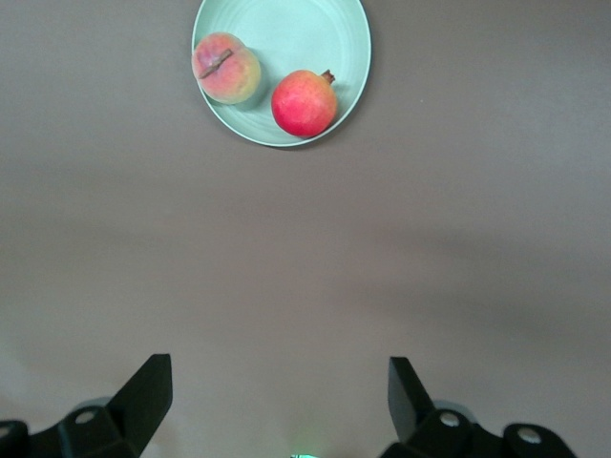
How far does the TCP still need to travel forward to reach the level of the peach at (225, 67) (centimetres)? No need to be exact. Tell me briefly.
Estimated 30 centimeters.
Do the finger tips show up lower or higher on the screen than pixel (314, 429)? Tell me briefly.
The finger tips are higher in the image.
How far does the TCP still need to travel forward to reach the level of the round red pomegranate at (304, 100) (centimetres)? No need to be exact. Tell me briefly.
Estimated 30 centimeters.
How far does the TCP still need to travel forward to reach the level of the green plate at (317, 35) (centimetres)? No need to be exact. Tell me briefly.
Estimated 34 centimeters.
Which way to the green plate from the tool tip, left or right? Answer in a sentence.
I'm going with right.
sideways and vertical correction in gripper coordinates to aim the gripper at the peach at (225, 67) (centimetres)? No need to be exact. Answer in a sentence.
The alignment correction needed for the peach at (225, 67) in the tool frame is 8 centimeters to the left and 22 centimeters up.
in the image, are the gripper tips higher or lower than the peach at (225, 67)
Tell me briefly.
In the image, the gripper tips appear lower than the peach at (225, 67).
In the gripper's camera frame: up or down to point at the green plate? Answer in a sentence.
That's a move up.
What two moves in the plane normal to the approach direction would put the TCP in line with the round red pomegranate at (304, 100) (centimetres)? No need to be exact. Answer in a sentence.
Move 1 centimeter to the right and 18 centimeters up to align with the round red pomegranate at (304, 100).
